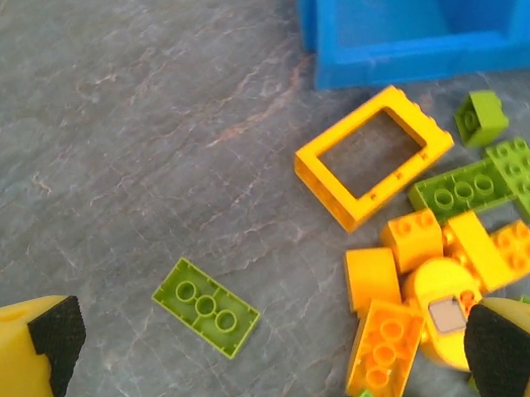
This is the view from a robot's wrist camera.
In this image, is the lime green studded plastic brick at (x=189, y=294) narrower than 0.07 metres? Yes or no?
Yes
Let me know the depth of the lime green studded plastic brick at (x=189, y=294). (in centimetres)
25.6 centimetres
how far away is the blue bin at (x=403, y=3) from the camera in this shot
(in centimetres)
38.0 centimetres
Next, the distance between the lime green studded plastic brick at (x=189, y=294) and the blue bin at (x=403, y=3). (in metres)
0.324 metres
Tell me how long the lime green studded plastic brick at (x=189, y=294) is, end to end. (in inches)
2.5 inches
